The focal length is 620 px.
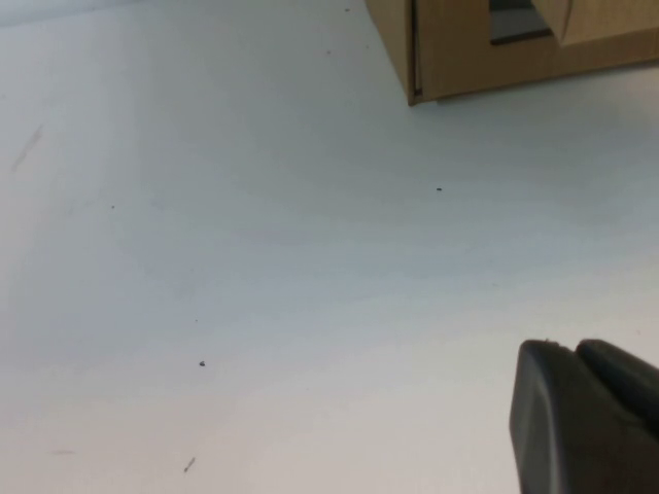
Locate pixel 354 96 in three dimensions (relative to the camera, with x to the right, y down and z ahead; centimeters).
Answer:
(2.3, -11.6, 45.5)

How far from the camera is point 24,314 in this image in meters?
0.334

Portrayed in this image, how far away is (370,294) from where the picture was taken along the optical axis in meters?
0.314

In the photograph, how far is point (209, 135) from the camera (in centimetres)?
44.0

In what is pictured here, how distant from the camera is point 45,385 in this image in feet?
0.982

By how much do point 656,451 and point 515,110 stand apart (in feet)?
1.205

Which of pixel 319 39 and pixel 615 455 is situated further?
pixel 319 39

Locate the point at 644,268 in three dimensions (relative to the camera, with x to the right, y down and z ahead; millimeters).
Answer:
(156, 6, 306)

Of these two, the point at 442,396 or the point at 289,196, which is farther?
the point at 289,196

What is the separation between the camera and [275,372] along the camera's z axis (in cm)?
29.0

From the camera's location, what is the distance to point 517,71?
408 mm

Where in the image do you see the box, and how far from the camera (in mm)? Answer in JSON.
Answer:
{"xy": [484, 53], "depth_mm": 396}

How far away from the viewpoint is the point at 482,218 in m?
0.338

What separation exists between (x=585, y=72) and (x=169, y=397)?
0.349m

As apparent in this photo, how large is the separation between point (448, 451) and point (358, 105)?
0.266 m

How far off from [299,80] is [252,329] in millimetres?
246

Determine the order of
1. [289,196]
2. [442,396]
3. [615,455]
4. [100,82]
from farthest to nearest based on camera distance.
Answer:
[100,82] → [289,196] → [442,396] → [615,455]

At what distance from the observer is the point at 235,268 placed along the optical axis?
33.6cm
